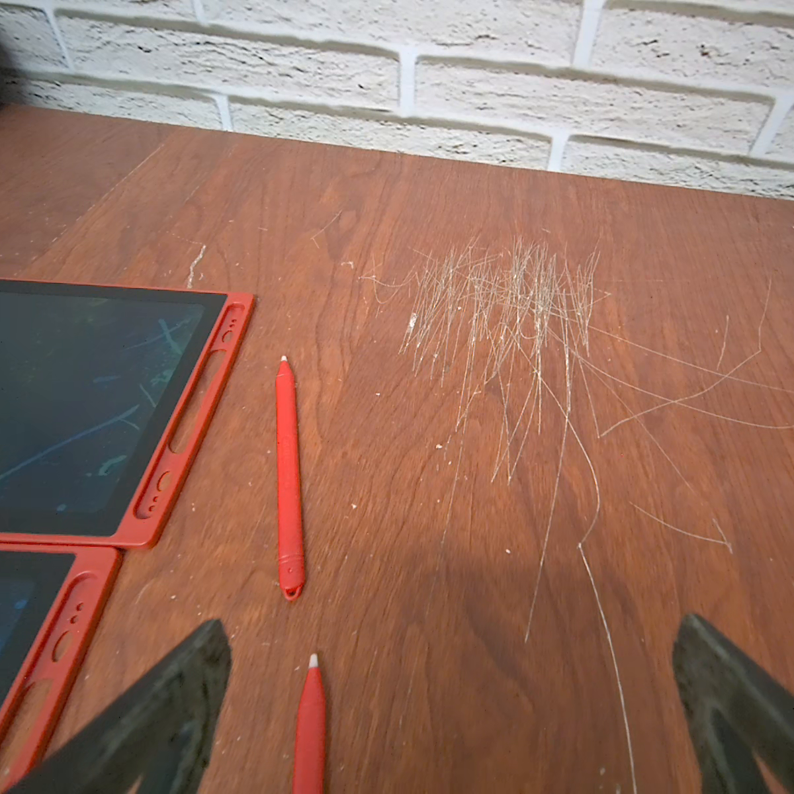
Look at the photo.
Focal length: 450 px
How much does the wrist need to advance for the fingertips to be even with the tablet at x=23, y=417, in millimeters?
About 110 millimetres.

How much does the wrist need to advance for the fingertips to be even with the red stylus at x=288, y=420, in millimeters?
About 118 millimetres.

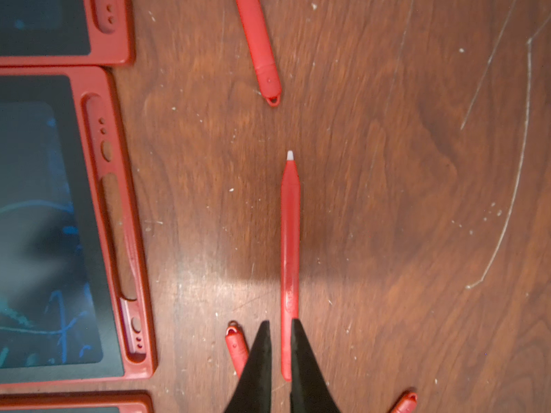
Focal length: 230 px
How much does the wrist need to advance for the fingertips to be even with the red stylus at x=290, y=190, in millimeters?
About 33 millimetres.

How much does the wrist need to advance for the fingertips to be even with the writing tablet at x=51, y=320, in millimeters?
About 15 millimetres.

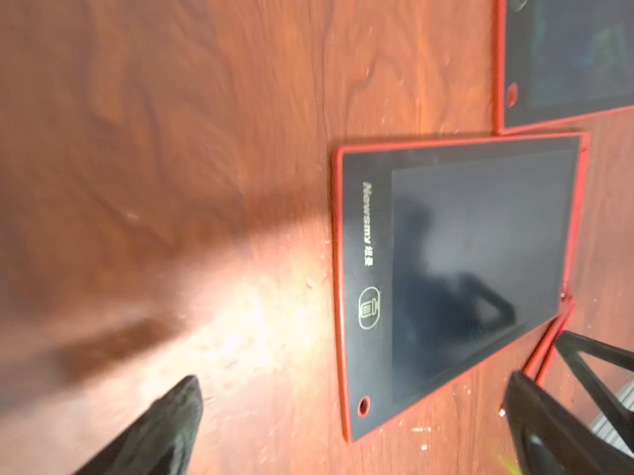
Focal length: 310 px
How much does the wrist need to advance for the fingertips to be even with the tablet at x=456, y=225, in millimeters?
About 89 millimetres.

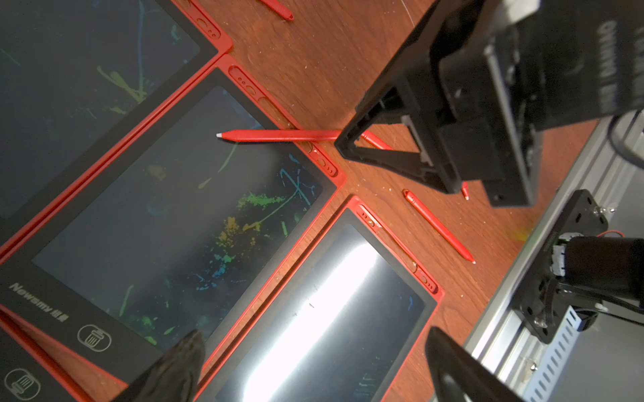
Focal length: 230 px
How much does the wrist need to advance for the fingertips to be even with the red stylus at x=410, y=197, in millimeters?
About 146 millimetres.

